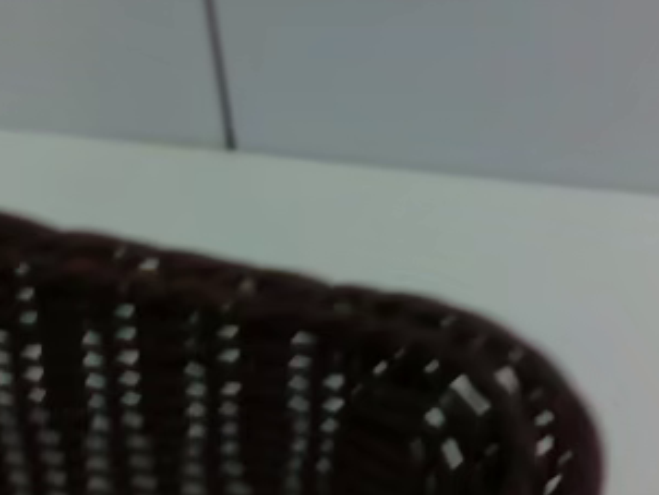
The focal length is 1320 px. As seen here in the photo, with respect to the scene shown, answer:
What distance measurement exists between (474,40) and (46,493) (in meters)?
0.21

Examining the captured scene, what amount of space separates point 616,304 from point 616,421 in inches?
2.10

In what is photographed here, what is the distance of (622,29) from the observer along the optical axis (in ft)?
1.48

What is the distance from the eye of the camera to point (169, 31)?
1.611 feet

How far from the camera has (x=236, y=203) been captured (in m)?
0.51

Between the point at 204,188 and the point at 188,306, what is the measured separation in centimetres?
16.4

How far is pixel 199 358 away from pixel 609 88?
0.19 m

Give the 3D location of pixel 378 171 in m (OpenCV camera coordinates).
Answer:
(0.019, -0.030, 0.527)

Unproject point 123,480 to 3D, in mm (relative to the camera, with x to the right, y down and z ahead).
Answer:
(-62, 70, 394)

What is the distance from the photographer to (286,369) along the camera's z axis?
14.20 inches

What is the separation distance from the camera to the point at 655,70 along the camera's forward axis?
46.0cm

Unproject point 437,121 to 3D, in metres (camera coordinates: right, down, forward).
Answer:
(0.040, -0.048, 0.500)

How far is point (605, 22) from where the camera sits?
450mm

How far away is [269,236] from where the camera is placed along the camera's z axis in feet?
1.62

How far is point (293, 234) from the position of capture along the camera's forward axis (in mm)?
496

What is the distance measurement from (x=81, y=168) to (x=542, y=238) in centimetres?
18.0

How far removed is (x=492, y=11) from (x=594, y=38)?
35 mm

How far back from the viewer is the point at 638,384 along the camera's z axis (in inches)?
17.47
